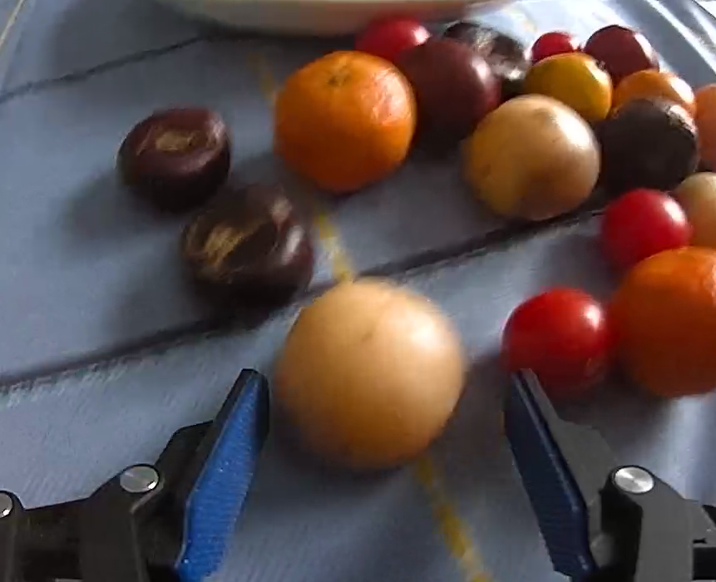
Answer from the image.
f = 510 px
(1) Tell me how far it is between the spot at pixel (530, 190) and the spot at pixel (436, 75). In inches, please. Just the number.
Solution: 2.1
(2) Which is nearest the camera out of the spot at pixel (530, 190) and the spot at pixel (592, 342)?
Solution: spot at pixel (592, 342)
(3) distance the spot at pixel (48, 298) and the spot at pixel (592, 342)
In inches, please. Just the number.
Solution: 6.4
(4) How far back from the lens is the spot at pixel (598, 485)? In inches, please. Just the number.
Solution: 2.9
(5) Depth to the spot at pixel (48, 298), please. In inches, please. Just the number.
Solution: 5.8
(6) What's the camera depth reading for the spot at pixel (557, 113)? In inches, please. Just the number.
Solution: 5.9
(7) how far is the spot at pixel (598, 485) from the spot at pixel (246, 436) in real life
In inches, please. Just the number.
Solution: 2.8
